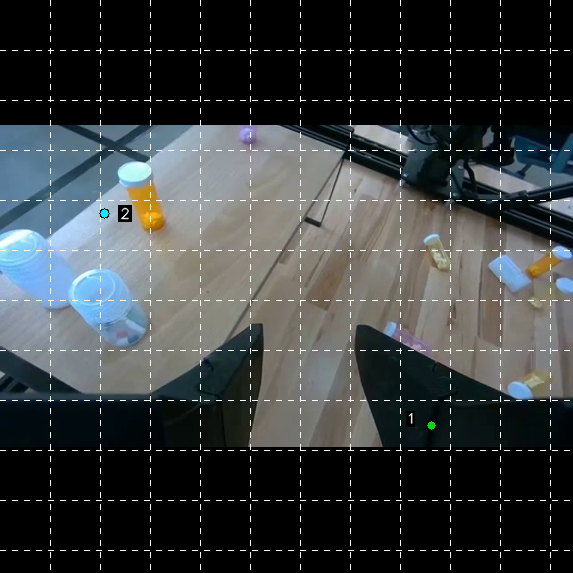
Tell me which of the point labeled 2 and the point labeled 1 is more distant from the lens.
The point labeled 2 is more distant.
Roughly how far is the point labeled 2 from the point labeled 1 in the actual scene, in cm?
I'd say 33.4cm.
